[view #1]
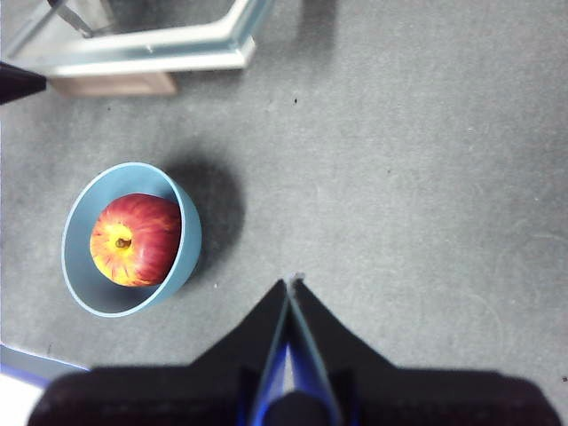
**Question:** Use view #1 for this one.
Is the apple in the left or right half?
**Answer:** Left

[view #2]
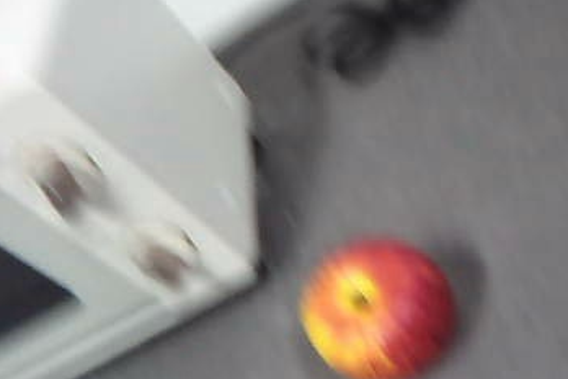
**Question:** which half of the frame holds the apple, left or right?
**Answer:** Right

